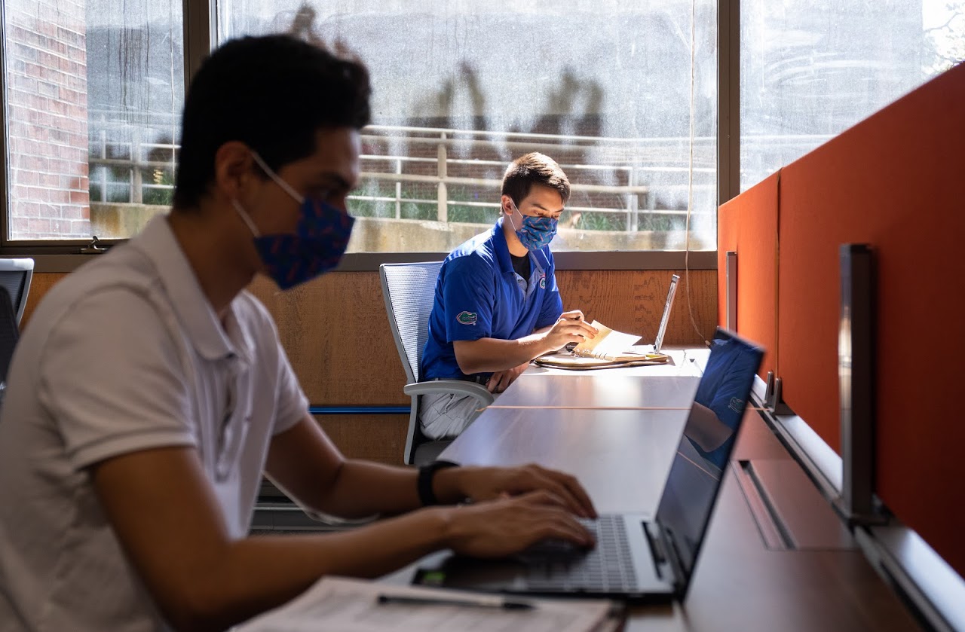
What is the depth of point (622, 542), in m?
0.931
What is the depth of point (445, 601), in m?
0.748
